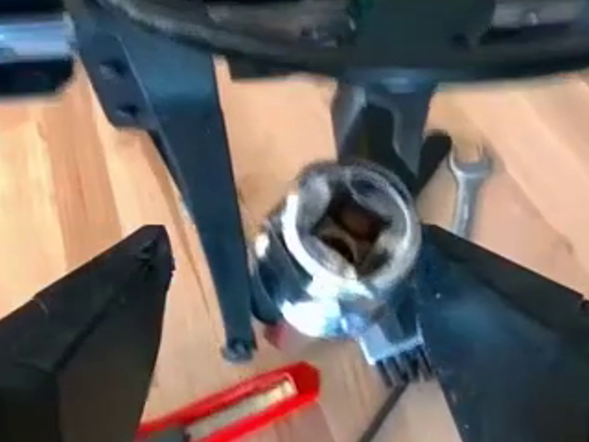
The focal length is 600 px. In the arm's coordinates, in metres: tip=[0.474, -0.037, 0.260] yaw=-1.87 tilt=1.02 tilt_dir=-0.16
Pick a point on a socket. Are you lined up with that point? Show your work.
Socket: at (335, 245)
Going straight down, the gripper lands at: (298, 252)
Gap right in the picture ≈ 0.007 m
Gap up in the picture ≈ -0.005 m
Picture right, in the arm's axes = (cos(yaw), sin(yaw)) = (cos(-1.87), sin(-1.87)) = (-0.295, -0.956)
Picture up, in the arm's axes = (-sin(yaw), cos(yaw)) = (0.956, -0.295)
Move = gap right × picture right + gap up × picture up = 0.007 × (-0.295, -0.956) + (-0.005) × (0.956, -0.295) = (-0.007, -0.005) m
New position = tip + move = (0.474, -0.037) + (-0.007, -0.005) = (0.467, -0.042) m
Distance to move = √((-0.007)² + (-0.005)²) = 0.009 m
Lined up (within 0.02 m)? 0.009 < 0.02, so yes
